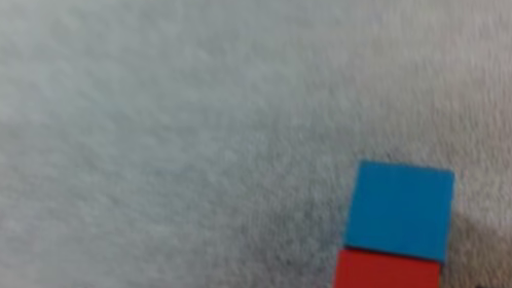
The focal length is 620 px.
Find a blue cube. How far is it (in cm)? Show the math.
Position in the image: (400, 202)
Edge pixels: (351, 201), (450, 217)
Apparent size = sqrt((450 - 351)^2 + (217 - 201)^2) = 100 px
True size ≈ 3.9 cm
Depth = focal length * true size / apparent size = 620 * 3.9 / 100 = 24.2 cm
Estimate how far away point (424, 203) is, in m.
0.255
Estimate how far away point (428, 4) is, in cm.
34.8
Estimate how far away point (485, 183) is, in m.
0.294
